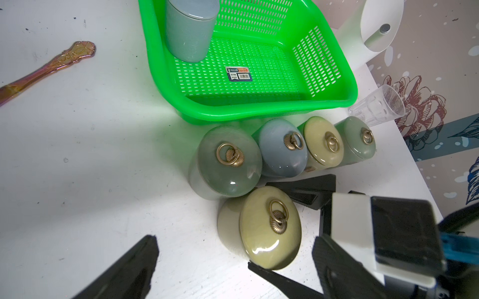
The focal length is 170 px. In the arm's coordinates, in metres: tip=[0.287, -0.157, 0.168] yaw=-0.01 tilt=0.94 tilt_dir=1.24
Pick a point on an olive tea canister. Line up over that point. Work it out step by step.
Olive tea canister: at (258, 218)
Spot straight below the gripper: (190, 230)
Offset right in the picture: about 0.053 m
Offset up in the picture: about 0.013 m
Picture right, in the arm's axes = (cos(yaw), sin(yaw)) = (cos(-0.01), sin(-0.01)) = (1.000, -0.010)
Picture up, in the arm's axes = (-sin(yaw), cos(yaw)) = (0.010, 1.000)
Move = offset right * picture right + offset up * picture up = 0.053 * (1.000, -0.010) + 0.013 * (0.010, 1.000) = (0.053, 0.012) m
Goal = tip + move = (0.287, -0.157) + (0.053, 0.012) = (0.340, -0.145) m
Distance to move = sqrt(0.053^2 + 0.012^2) = 0.054 m
Already lined up (within 0.02 m)? 0.054 >= 0.02, so no
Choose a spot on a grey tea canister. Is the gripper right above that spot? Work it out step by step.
Grey tea canister: at (190, 15)
Spot straight below the gripper: (190, 230)
Offset right in the picture: about -0.043 m
Offset up in the picture: about 0.259 m
Picture right, in the arm's axes = (cos(yaw), sin(yaw)) = (cos(-0.01), sin(-0.01)) = (1.000, -0.010)
Picture up, in the arm's axes = (-sin(yaw), cos(yaw)) = (0.010, 1.000)
Move = offset right * picture right + offset up * picture up = -0.043 * (1.000, -0.010) + 0.259 * (0.010, 1.000) = (-0.040, 0.259) m
Goal = tip + move = (0.287, -0.157) + (-0.040, 0.259) = (0.247, 0.102) m
Distance to move = sqrt((-0.040)^2 + 0.259^2) = 0.262 m
Lined up (within 0.02 m)? 0.262 >= 0.02, so no
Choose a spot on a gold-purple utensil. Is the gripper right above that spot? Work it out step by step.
Gold-purple utensil: at (82, 50)
Spot straight below the gripper: (190, 230)
Offset right in the picture: about -0.181 m
Offset up in the picture: about 0.227 m
Picture right, in the arm's axes = (cos(yaw), sin(yaw)) = (cos(-0.01), sin(-0.01)) = (1.000, -0.010)
Picture up, in the arm's axes = (-sin(yaw), cos(yaw)) = (0.010, 1.000)
Move = offset right * picture right + offset up * picture up = -0.181 * (1.000, -0.010) + 0.227 * (0.010, 1.000) = (-0.179, 0.229) m
Goal = tip + move = (0.287, -0.157) + (-0.179, 0.229) = (0.108, 0.072) m
Distance to move = sqrt((-0.179)^2 + 0.229^2) = 0.291 m
Lined up (within 0.02 m)? 0.291 >= 0.02, so no
